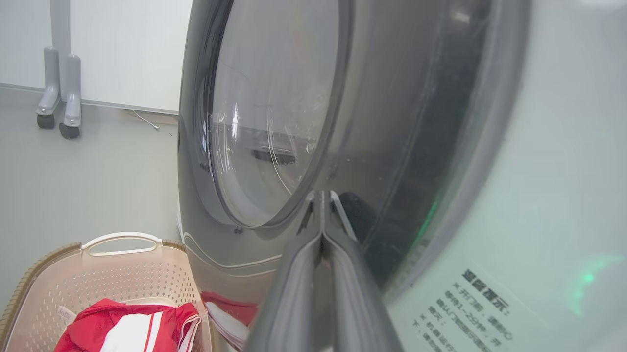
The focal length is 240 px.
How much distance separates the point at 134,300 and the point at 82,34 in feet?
3.025

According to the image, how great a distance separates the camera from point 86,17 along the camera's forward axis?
72.8 centimetres

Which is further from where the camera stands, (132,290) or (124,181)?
(124,181)

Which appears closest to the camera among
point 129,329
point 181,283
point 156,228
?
point 129,329

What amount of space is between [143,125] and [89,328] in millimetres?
976

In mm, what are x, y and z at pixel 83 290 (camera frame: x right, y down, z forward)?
(-335, 140, 335)

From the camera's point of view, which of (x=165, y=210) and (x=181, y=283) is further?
(x=165, y=210)

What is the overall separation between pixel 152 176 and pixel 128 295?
52.8 cm

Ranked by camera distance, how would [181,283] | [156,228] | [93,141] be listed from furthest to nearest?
[93,141]
[156,228]
[181,283]

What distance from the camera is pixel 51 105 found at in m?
0.755

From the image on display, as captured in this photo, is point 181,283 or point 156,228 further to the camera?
point 156,228

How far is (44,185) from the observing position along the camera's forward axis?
597 millimetres

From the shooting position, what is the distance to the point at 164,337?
11.81 inches

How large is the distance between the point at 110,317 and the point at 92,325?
0.022m

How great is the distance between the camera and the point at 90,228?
21.45 inches

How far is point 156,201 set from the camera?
0.700m

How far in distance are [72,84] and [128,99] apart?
0.165 meters

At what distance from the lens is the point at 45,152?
2.291ft

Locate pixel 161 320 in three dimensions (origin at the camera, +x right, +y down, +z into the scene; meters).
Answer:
(-0.209, 0.174, 0.324)

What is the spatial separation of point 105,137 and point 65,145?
0.128 metres

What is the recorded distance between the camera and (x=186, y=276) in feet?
1.329

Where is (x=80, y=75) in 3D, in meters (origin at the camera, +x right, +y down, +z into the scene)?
(-0.810, -0.419, 0.795)

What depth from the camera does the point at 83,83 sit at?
81.4 cm
